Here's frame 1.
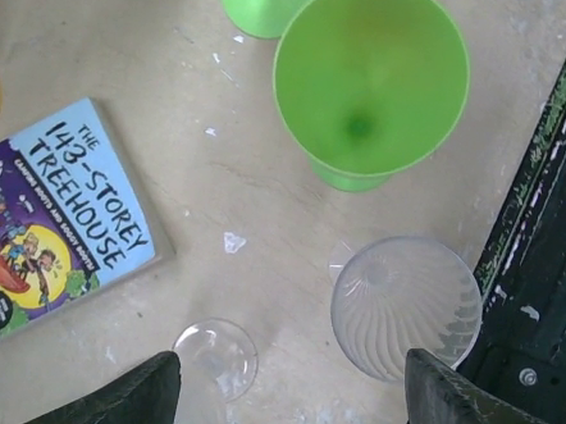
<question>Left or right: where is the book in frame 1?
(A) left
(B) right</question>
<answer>A</answer>
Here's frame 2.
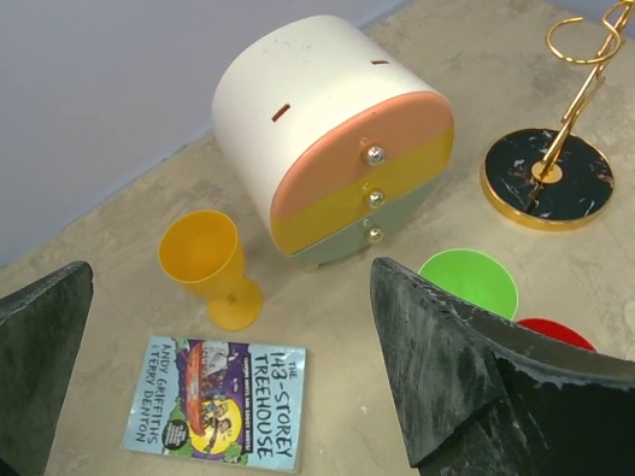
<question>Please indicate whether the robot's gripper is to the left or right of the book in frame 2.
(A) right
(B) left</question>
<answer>A</answer>
